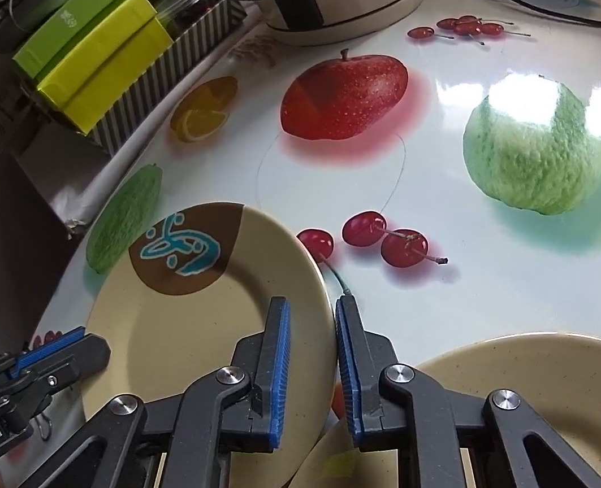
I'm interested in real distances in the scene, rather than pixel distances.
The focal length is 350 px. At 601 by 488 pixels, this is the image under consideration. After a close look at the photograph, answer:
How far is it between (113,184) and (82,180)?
0.167 feet

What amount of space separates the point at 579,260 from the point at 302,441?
12.3 cm

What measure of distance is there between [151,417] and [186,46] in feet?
1.129

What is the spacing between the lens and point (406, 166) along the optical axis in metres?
0.156

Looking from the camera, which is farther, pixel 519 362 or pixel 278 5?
pixel 278 5

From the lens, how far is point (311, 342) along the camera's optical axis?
0.118m

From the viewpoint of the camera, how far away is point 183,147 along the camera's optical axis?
240mm

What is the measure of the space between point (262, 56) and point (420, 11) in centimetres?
13.7

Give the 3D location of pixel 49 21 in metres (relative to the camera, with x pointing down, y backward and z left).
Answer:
(-0.220, -0.232, 0.262)

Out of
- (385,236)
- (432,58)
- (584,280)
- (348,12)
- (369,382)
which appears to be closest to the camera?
(369,382)

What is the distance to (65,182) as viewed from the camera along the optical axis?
33.2 centimetres

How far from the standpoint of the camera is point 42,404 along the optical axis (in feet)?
0.372

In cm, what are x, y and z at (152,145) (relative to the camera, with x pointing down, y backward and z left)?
(-7.9, -26.0, 12.2)

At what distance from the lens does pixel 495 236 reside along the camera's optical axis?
0.124m

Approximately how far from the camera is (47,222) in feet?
2.535

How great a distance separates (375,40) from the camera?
213mm

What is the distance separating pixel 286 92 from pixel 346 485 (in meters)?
0.222

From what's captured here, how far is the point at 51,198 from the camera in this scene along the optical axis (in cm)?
33.6

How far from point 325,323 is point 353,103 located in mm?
133

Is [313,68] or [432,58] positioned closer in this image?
[432,58]

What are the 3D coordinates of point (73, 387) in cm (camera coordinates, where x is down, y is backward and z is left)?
(10.0, -18.4, 15.2)

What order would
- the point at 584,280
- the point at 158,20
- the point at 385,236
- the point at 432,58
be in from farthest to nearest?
the point at 158,20
the point at 432,58
the point at 385,236
the point at 584,280

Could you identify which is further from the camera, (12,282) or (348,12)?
(12,282)
